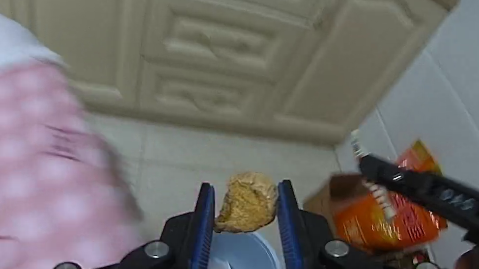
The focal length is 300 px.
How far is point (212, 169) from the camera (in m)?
1.021
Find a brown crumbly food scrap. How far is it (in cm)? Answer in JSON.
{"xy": [250, 198], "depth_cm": 11.4}
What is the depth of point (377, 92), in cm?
99.6
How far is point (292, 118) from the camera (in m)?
1.074
